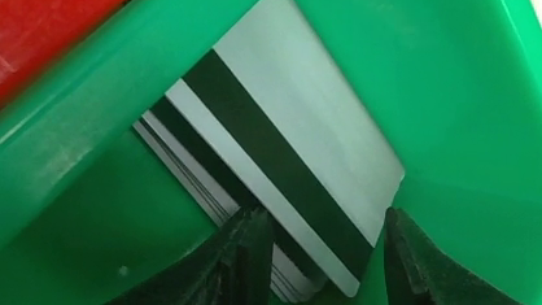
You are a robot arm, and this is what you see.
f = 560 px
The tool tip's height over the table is 3.1 centimetres.
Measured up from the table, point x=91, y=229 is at 0.0 centimetres.
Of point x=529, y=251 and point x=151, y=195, point x=151, y=195 is lower.
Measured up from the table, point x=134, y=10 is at 7.0 centimetres.
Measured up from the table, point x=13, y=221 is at 6.6 centimetres.
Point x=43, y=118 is 6.8 centimetres above the table.
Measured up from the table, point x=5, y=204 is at 6.6 centimetres.
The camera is 14.9 centimetres above the table.
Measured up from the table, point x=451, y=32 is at 6.3 centimetres.
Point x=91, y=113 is 6.8 centimetres above the table.
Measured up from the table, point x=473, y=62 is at 6.5 centimetres.
